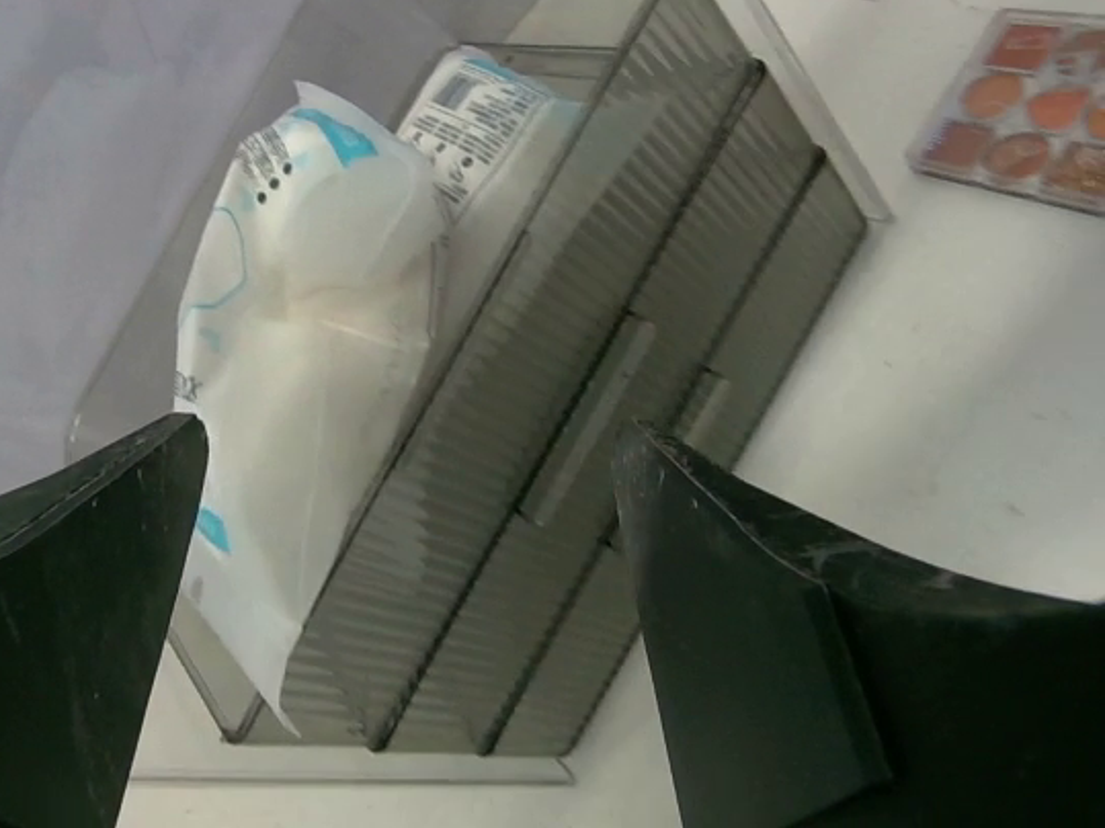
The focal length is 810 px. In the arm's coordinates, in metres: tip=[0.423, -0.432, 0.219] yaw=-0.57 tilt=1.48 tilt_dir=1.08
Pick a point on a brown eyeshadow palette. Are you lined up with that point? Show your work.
Brown eyeshadow palette: pixel (1015, 128)
Going straight down, the gripper lands at: (787, 627)
Gap right in the image ≈ 0.120 m
Gap up in the image ≈ 0.152 m
Image right, in the arm's axes = (cos(yaw), sin(yaw)) = (cos(-0.57), sin(-0.57)) = (0.842, -0.540)
Image up, in the arm's axes = (-sin(yaw), cos(yaw)) = (0.540, 0.842)
Move = gap right × image right + gap up × image up = 0.120 × (0.842, -0.540) + 0.152 × (0.540, 0.842) = (0.183, 0.063) m
Goal = tip + move = (0.423, -0.432) + (0.183, 0.063) = (0.606, -0.369) m
Distance to move = √(0.183² + 0.063²) = 0.194 m
Lined up (within 0.02 m)? 0.194 ≥ 0.02, so no
